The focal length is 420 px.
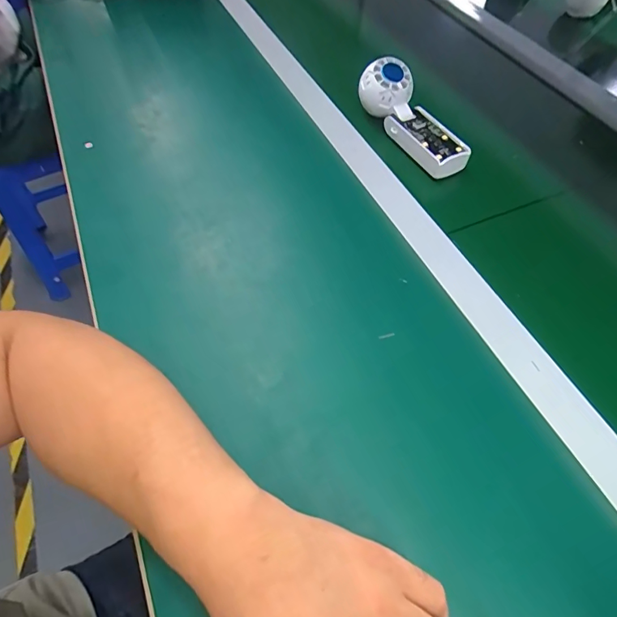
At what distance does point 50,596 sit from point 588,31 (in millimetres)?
1099

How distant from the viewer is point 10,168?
898 millimetres

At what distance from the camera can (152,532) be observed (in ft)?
0.72

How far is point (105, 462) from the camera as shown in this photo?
0.789 feet

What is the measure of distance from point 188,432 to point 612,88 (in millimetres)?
1322

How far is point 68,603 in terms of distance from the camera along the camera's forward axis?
0.40 metres

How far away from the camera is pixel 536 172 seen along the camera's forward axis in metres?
1.47

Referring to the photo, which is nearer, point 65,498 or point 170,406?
point 170,406

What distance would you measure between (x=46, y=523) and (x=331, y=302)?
0.95 meters

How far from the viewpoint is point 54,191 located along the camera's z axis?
124.3 centimetres

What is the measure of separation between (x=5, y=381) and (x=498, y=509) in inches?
13.81

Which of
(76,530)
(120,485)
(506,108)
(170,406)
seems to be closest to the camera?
(120,485)

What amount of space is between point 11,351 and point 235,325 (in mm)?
163

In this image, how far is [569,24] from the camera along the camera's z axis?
2.380 ft

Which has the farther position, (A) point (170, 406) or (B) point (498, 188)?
(B) point (498, 188)

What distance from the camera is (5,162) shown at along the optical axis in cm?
88.1

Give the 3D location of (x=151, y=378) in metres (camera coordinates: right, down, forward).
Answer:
(-0.102, 0.046, 0.274)

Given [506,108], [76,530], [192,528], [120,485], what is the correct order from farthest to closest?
[506,108] → [76,530] → [120,485] → [192,528]

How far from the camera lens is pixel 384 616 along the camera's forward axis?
18.8 centimetres

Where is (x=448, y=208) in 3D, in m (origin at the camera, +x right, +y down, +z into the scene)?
(0.550, -0.396, 1.663)

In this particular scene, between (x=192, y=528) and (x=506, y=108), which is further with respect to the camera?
(x=506, y=108)

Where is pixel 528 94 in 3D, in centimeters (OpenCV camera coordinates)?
(71.0, -69.0, 135.8)

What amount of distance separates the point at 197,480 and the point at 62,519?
3.125ft
